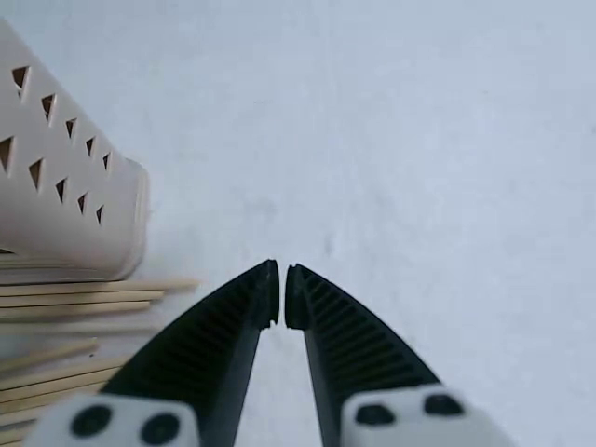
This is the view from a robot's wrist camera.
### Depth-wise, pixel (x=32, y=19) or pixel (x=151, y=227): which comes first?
Pixel (x=151, y=227)

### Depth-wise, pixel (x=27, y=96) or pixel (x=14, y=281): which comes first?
Pixel (x=27, y=96)

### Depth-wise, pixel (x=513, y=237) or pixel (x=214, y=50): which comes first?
Pixel (x=513, y=237)

